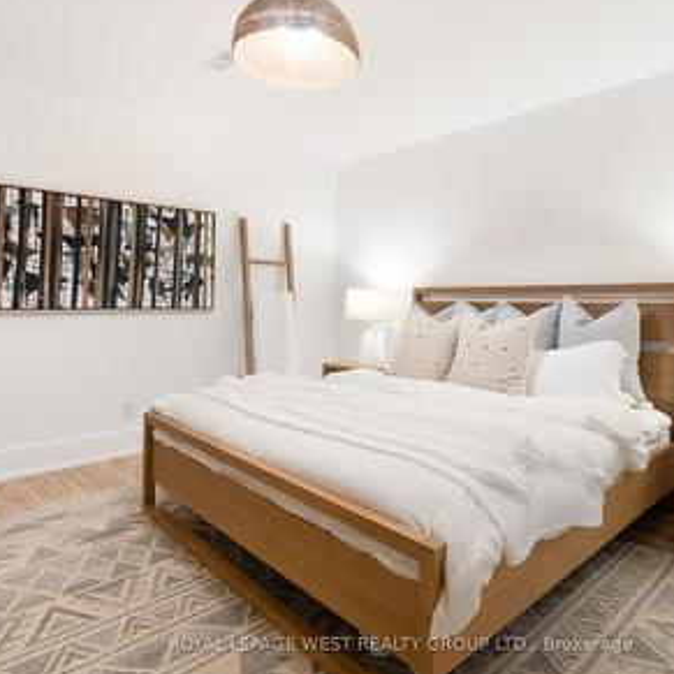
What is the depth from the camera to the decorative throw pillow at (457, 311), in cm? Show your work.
Edge pixels: (434, 316), (476, 308)
Actual size parallel to the image plane ≈ 30.0 cm
Size in pixels = √((476 - 434)² + (316 - 308)²) = 43 px
Focal length ≈ 520 px
Depth = focal length · actual size / size in pixels = 520 · 30.0 / 43 = 362.8 cm
